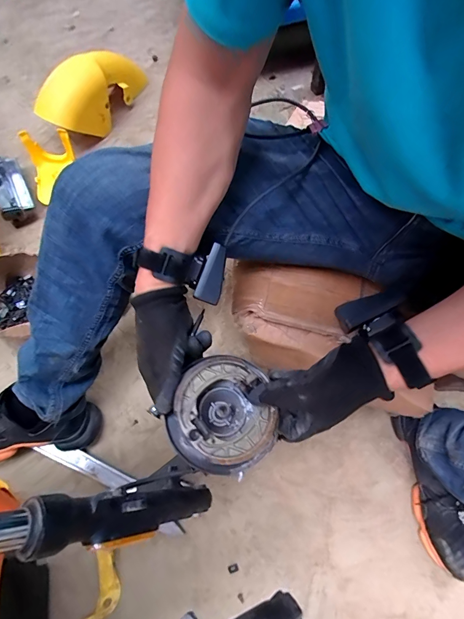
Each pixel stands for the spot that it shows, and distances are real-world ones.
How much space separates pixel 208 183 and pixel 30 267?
0.592 m

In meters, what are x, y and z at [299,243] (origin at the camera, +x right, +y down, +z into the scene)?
(0.088, -0.086, 0.437)

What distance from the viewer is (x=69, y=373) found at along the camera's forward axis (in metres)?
0.530

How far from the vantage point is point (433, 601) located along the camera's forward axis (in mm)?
534

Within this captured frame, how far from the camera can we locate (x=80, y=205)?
0.396m

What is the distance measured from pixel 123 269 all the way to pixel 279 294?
219 mm

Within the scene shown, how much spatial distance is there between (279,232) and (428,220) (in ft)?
0.551

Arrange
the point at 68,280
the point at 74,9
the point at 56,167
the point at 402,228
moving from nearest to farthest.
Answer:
the point at 402,228 < the point at 68,280 < the point at 56,167 < the point at 74,9

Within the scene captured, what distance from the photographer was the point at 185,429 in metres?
0.345

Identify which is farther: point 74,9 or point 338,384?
point 74,9

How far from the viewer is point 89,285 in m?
0.454

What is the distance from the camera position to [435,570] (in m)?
0.546

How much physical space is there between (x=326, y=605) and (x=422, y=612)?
0.489 ft

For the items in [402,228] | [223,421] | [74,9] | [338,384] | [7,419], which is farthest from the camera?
[74,9]

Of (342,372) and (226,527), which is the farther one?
(226,527)

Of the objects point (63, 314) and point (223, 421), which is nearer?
point (223, 421)

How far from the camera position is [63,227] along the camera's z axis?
414 mm

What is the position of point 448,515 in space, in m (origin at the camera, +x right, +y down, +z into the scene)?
(0.331, 0.316, 0.513)

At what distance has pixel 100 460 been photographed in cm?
62.4

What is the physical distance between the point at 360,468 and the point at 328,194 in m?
0.493

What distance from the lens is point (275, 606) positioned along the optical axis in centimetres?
30.1

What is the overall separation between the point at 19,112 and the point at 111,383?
0.870 metres

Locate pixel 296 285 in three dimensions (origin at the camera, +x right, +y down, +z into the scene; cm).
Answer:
(9.7, -3.6, 49.8)
